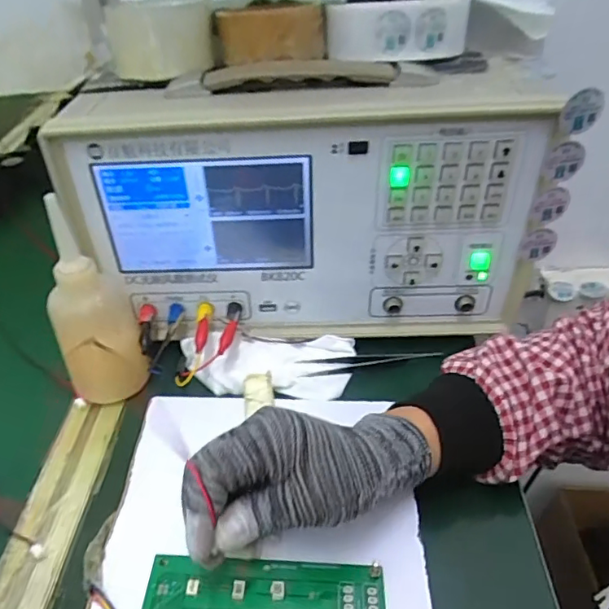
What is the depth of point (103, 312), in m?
0.38
